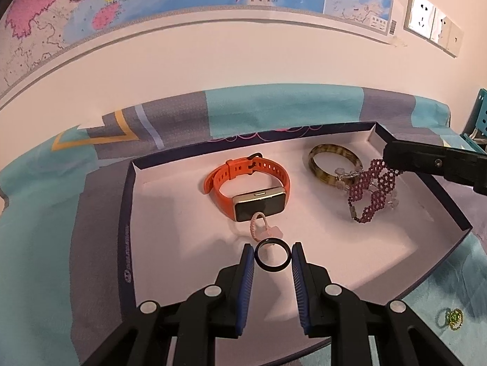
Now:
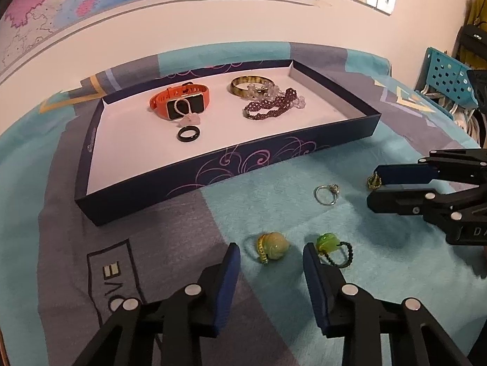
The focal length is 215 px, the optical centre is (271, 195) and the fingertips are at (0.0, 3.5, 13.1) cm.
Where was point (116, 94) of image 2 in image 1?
[152, 157]
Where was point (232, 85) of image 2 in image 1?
[311, 161]
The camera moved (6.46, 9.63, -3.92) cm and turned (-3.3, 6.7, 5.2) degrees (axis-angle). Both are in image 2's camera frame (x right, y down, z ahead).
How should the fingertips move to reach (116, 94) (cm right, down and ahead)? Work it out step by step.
Same point in image 1: (152, 157)
Lens distortion: too large to triangulate
Depth: about 20.1 cm
Right of the camera: about -20.0 cm
Down from the camera: about -13.0 cm
From the fingertips = (right, down, depth) - fingertips = (-20.0, -13.0, 20.1) - (0.0, 3.5, 13.1) = (-20.0, -16.5, 7.0) cm
Would closing now pinch that exact spot? no
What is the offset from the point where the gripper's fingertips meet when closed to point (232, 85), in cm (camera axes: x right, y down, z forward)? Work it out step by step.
Same point in image 1: (311, 161)
Lens distortion: too large to triangulate
Depth: about 25.3 cm
Right of the camera: about -5.1 cm
Down from the camera: about -14.4 cm
From the fingertips = (right, down, depth) - fingertips = (-5.1, -14.4, 25.3) - (0.0, 3.5, 13.1) = (-5.1, -17.9, 12.2) cm
Would closing now pinch that exact spot? no
